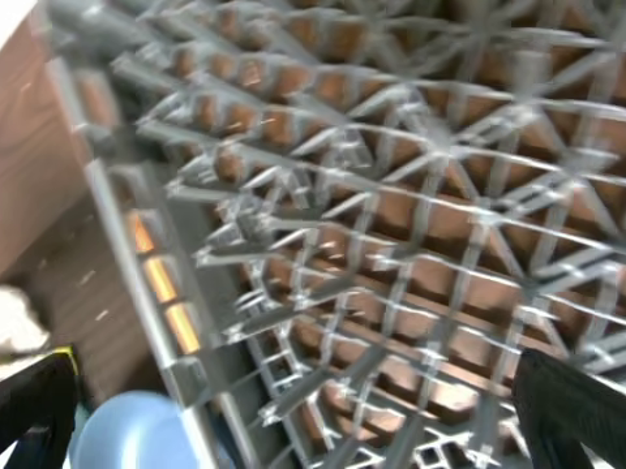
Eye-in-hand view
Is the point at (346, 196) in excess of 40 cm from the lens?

nope

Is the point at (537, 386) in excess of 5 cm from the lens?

yep

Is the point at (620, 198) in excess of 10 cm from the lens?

yep

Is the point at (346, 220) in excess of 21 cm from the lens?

yep

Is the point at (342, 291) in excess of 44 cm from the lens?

nope

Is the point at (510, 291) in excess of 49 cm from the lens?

nope

